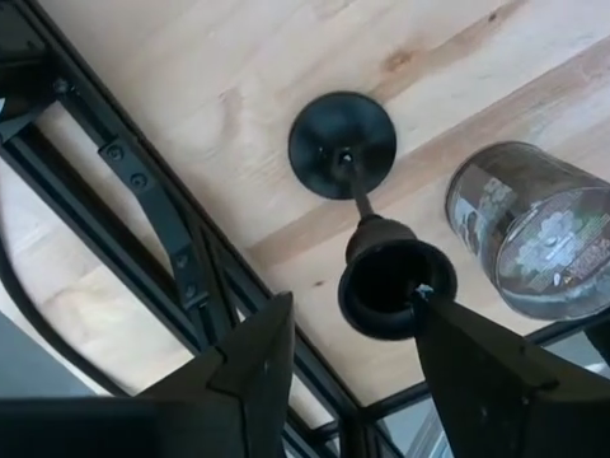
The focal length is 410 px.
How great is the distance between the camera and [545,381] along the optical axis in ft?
0.20

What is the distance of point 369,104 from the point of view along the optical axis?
25.2 cm

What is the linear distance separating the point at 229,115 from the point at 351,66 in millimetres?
82

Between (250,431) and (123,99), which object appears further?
(123,99)

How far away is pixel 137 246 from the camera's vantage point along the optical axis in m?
0.30

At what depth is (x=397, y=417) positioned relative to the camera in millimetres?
361

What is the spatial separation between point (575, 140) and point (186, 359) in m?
0.34

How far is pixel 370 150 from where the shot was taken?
26.5 centimetres

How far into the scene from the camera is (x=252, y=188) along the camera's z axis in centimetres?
28.6

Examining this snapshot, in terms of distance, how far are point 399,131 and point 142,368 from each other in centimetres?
29.7

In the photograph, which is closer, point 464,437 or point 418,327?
point 464,437

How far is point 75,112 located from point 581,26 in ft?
0.96

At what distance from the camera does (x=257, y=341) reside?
76 mm

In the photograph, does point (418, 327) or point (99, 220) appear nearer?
point (418, 327)

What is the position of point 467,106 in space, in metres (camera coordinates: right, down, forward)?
(0.100, -0.076, 0.251)

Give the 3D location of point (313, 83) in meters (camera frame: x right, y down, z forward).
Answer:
(0.005, -0.089, 0.252)

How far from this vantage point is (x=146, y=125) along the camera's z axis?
27.1cm
